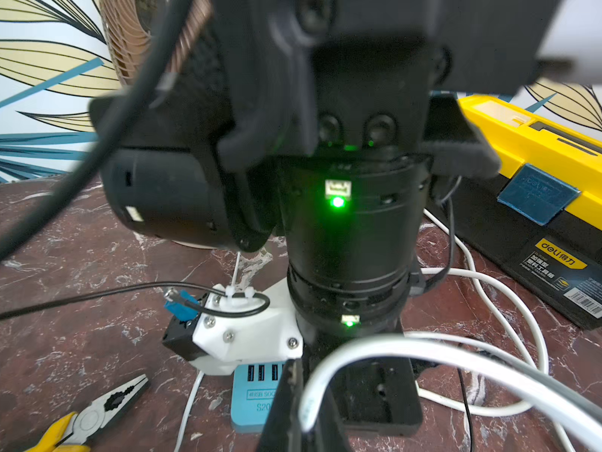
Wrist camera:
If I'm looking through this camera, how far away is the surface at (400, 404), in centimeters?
12.0 centimeters
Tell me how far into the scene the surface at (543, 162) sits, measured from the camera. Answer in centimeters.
33.1 centimeters
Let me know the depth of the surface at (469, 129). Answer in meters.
0.074 meters
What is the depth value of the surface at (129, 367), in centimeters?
24.4 centimeters
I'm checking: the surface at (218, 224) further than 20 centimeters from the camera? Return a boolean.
False
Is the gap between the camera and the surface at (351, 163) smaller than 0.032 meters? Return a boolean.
False
